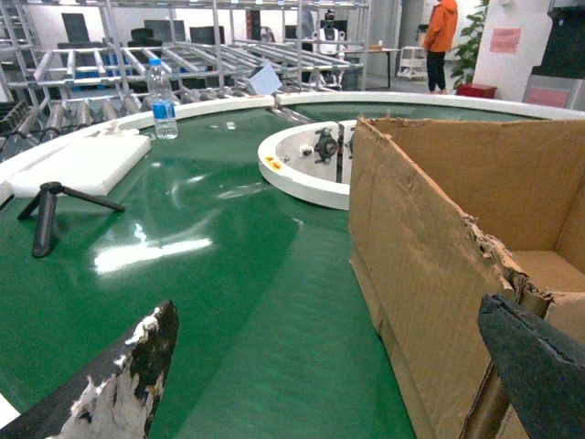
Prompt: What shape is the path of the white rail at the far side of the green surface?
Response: It is curved.

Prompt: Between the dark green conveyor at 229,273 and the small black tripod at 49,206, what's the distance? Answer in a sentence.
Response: The small black tripod at 49,206 lies at a distance from the dark green conveyor at 229,273 of about 33.9 cm.

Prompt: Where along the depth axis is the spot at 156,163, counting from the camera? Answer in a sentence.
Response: From the viewpoint of this photo, the spot at 156,163 is 90.0 cm away.

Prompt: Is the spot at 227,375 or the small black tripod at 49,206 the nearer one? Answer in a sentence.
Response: Between the spot at 227,375 and the small black tripod at 49,206, the one closer to the camera is the spot at 227,375.

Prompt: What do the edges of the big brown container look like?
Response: They look worn and rough, with torn, frayed patches.

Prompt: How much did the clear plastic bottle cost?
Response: I can't tell the bottle's price from the photo.

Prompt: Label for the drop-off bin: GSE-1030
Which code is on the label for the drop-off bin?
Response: The drop-off bin's label code is GSE-1030.

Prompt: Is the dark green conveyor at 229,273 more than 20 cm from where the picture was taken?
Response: Yep.

